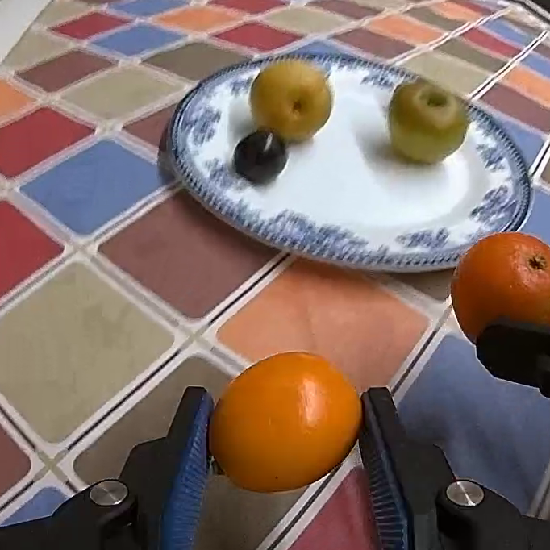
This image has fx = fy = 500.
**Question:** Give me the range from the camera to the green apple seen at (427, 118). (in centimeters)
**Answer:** 26.3 centimeters

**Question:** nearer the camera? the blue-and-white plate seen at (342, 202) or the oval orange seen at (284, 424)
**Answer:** the oval orange

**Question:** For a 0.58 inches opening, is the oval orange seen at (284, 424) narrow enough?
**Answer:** no

